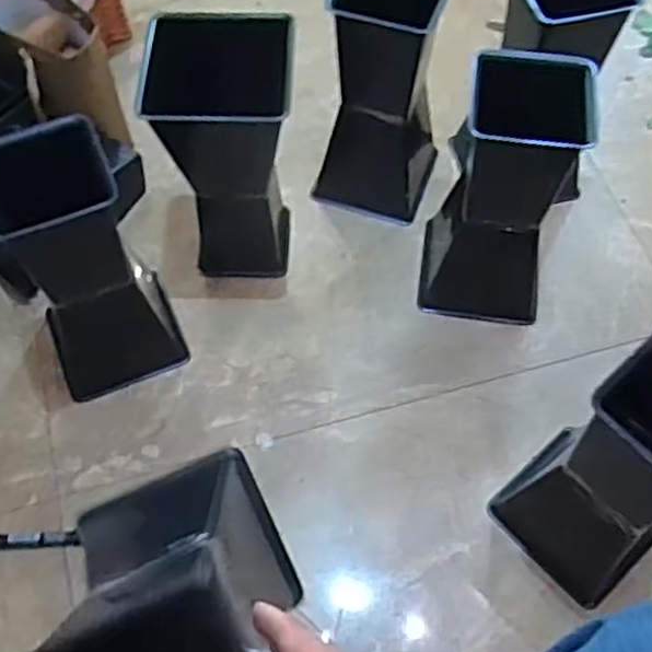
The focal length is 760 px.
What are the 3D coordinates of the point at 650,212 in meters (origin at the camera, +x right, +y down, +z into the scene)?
(0.437, -0.152, 1.033)

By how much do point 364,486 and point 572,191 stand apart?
502 mm

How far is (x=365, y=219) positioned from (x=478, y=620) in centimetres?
52.5

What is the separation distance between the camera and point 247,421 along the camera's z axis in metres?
0.883

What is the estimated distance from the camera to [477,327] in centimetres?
95.9

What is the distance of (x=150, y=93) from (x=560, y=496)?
585 millimetres

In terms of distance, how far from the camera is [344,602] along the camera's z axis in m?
0.784

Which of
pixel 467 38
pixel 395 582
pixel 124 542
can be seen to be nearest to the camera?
pixel 124 542

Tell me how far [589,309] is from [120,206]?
2.043 feet

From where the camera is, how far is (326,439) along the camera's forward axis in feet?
2.894

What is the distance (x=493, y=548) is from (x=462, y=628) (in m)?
0.090

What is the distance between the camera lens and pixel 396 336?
947 millimetres

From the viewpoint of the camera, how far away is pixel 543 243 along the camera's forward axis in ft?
3.303

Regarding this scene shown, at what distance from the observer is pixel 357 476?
859 millimetres

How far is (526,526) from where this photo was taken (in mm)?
805

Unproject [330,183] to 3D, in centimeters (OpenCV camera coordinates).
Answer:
(0.7, -19.0, 101.9)

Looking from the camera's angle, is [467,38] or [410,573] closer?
[410,573]

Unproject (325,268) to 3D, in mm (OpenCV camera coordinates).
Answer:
(-1, -74, 990)

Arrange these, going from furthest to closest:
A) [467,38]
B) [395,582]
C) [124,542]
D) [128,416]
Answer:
[467,38]
[128,416]
[395,582]
[124,542]

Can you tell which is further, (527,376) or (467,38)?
(467,38)

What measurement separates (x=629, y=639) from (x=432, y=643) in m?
0.430

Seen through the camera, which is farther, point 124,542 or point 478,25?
point 478,25

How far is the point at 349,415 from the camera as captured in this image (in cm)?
89.5
